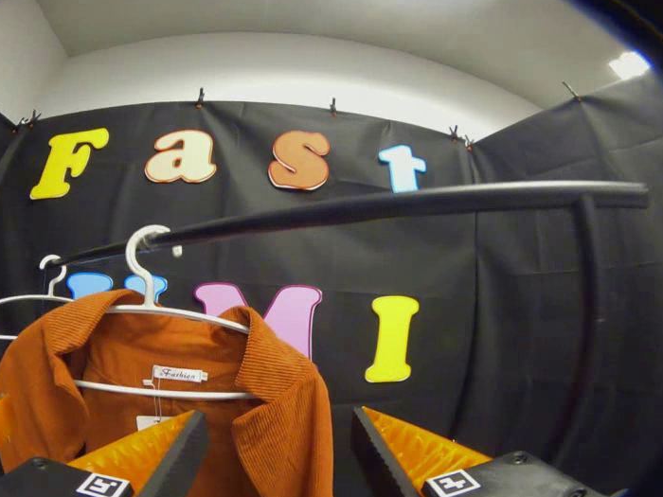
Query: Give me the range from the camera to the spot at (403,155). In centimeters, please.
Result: Roughly 112.6 centimeters
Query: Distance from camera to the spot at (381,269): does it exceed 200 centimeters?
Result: No
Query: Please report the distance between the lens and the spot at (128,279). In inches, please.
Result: Roughly 27.5 inches
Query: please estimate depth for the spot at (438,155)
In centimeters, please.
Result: Roughly 119.3 centimeters
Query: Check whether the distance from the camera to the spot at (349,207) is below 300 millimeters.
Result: Yes
